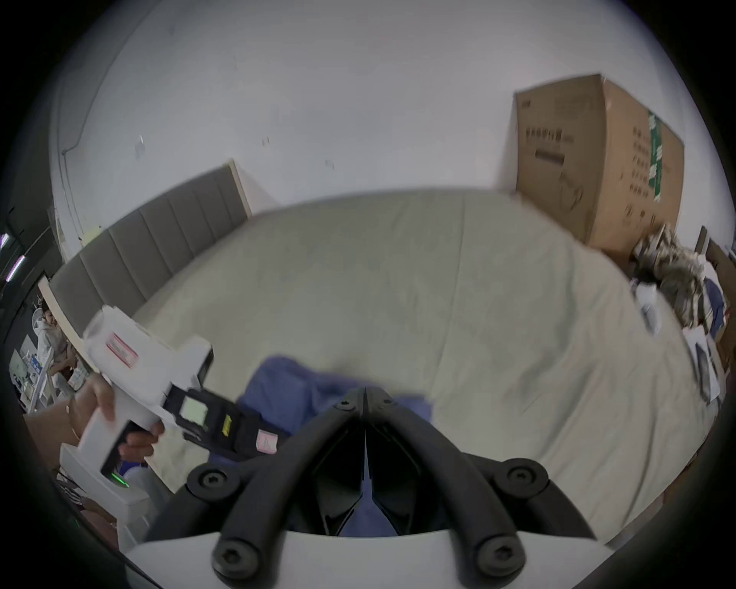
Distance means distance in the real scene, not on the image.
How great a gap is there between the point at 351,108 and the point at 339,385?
3.568ft

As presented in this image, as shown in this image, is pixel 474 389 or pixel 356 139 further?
pixel 356 139

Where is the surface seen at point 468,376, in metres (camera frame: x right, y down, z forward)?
(0.119, 0.097, 0.231)

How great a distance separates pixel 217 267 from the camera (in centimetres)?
60.0

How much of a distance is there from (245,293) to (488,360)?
48.1 cm

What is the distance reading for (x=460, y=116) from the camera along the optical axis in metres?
0.69

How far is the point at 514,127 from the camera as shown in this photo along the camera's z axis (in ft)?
2.11

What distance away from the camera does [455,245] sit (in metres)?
0.46

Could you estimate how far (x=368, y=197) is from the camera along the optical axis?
918 mm

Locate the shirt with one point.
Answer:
(287, 381)

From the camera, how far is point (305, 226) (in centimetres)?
72.6

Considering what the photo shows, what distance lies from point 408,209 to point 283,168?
2.534ft

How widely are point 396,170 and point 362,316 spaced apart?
86.7cm

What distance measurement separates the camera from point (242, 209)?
3.602 feet

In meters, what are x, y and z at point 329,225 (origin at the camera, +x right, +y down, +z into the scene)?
(-0.126, -0.230, 0.687)

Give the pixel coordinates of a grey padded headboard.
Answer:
[152, 246]

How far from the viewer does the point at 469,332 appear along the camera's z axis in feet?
0.92

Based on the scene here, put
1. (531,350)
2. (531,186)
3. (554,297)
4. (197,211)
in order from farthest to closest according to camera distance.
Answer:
(197,211) → (531,186) → (554,297) → (531,350)

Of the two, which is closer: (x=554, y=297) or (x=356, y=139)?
(x=554, y=297)
